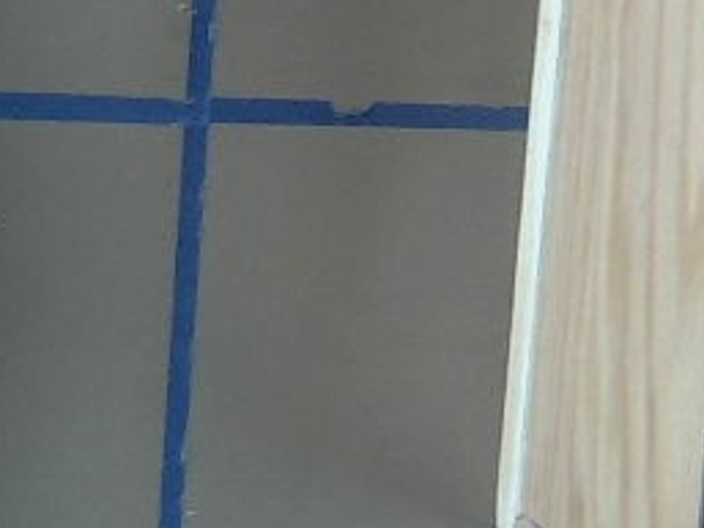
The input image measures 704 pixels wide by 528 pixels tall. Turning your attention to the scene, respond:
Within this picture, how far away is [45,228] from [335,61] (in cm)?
12.6

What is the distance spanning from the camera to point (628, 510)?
466 millimetres

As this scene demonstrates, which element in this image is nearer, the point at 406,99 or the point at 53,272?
the point at 53,272

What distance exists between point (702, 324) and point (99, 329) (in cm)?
21.0

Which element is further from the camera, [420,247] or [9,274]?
[420,247]

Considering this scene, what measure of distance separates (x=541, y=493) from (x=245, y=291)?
0.462 ft

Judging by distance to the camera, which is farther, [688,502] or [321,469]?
[321,469]

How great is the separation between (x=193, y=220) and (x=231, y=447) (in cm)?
9.1

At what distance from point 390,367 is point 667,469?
11.8 cm

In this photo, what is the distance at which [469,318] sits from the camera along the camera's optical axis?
0.53 meters

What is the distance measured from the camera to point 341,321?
0.51 meters

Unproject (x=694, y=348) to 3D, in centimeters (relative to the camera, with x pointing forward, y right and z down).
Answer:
(43.1, 11.0, 2.7)

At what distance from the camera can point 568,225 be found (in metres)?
0.50

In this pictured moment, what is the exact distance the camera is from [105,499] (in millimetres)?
487

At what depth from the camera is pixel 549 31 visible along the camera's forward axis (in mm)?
506

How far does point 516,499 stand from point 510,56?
17.9 centimetres

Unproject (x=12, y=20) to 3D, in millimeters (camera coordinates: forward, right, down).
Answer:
(438, -120, -86)

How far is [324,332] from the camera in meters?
0.51

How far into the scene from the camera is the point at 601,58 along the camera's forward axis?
0.48 m

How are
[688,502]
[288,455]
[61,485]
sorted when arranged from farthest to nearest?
1. [288,455]
2. [61,485]
3. [688,502]

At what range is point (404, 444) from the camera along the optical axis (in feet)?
1.73

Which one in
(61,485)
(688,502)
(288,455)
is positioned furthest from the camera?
(288,455)

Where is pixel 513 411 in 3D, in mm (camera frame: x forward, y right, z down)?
(536, 64, 59)
